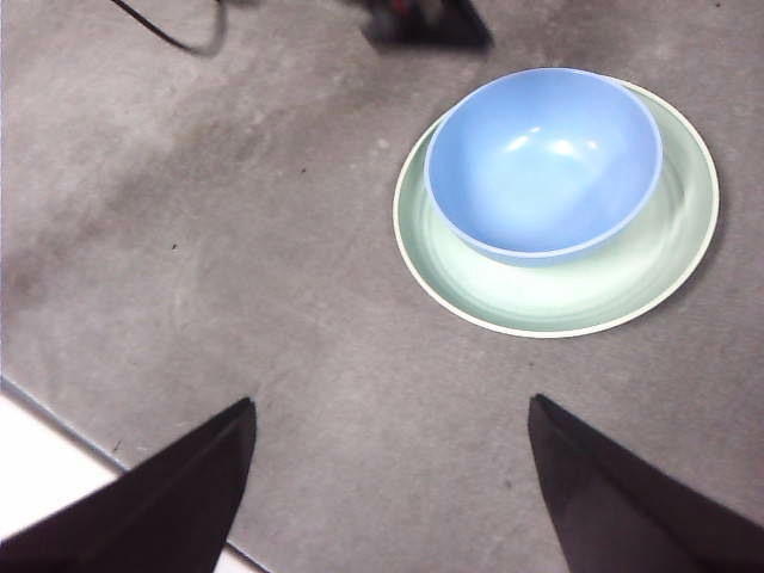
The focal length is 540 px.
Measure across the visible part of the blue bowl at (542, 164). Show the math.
Actual span ~ 13.0 cm
Edge pixels: (456, 231), (631, 94)
Apparent span = sqrt((631 - 456)**2 + (231 - 94)**2) = 222 px
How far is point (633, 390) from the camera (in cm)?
30.8
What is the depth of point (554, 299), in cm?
33.7
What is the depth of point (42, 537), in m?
0.07
